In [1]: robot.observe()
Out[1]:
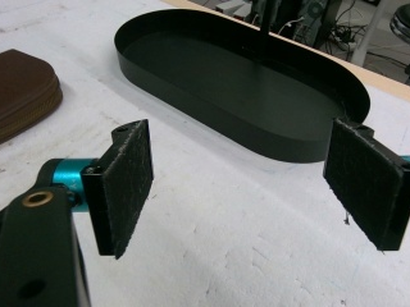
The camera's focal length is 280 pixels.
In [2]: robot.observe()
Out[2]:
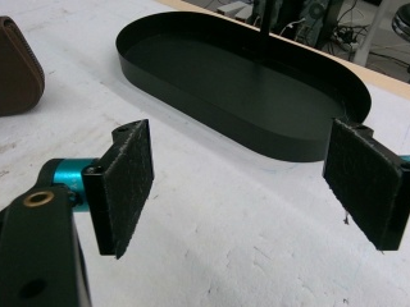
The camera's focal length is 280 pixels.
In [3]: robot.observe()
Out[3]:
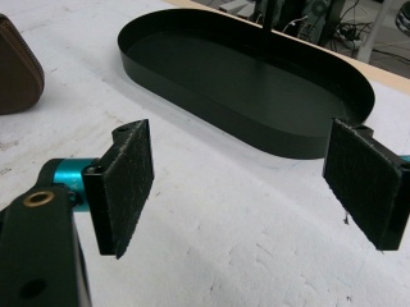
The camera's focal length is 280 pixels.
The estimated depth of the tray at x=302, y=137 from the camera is 22.4 cm.
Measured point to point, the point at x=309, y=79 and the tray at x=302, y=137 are 13.6 cm apart.
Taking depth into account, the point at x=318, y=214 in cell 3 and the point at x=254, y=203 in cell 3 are 4.9 cm apart.
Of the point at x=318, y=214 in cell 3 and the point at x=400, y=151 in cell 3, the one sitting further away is the point at x=400, y=151 in cell 3.
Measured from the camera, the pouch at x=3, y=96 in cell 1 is 24.8 cm away.
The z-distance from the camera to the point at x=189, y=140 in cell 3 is 25.9 cm.
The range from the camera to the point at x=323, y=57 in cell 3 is 31.3 cm.
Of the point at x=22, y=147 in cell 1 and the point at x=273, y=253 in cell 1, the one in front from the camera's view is the point at x=273, y=253 in cell 1.
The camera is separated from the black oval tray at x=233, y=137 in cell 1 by 25.8 cm.
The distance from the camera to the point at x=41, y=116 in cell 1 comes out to 26.8 cm.
